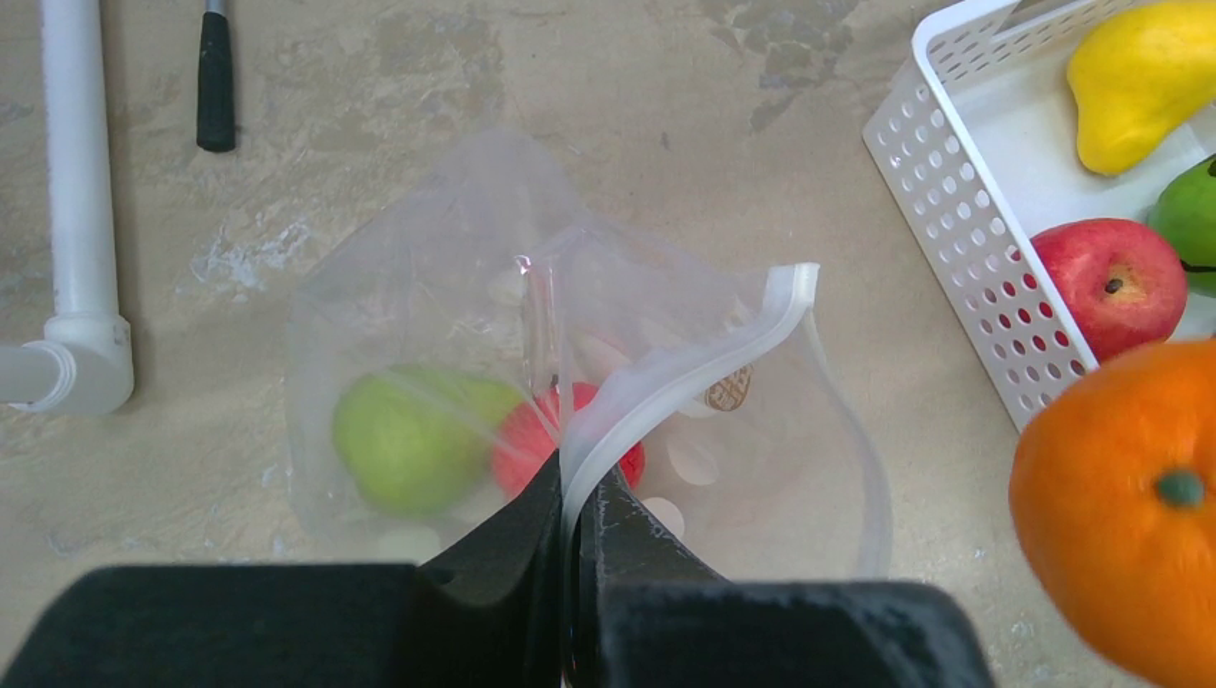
1. If the red apple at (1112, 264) were pushed straight toward the green pear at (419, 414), which way would it move from the camera's view, right or left?
left
2. If a laser pointer held at the green pear put its dot on the red apple, in which direction across the image was it shining, left or right?
right
3. With a dark bar growing down from the image's top, would the red apple stay uncovered longer than the green pear?
no
